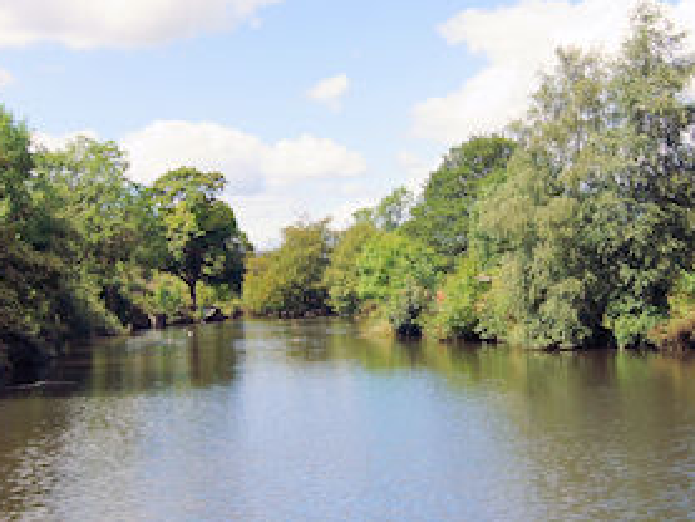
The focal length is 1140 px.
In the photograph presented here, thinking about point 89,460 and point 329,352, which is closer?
point 89,460

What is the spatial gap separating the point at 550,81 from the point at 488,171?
24064mm

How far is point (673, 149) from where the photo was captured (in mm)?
43906

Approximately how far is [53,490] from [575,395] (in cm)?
1534

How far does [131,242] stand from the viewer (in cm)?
6825

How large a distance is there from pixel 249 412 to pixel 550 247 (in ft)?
63.6

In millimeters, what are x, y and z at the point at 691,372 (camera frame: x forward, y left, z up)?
(33887, -10221, -3309)

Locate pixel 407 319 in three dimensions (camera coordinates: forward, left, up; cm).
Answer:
(5981, -317, -307)

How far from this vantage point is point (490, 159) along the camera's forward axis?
237 ft

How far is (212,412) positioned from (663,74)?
81.7ft

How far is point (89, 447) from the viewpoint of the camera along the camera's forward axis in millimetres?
21875

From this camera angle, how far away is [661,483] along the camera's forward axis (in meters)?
16.7

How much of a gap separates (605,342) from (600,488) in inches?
1169

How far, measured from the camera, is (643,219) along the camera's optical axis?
42665 millimetres

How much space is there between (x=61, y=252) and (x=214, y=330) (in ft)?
85.2

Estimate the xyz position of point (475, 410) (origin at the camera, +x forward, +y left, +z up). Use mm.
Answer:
(26759, -3001, -3483)

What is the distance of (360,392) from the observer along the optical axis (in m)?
31.4

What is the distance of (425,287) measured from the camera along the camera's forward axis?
61.0 meters

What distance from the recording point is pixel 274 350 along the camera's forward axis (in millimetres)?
50974
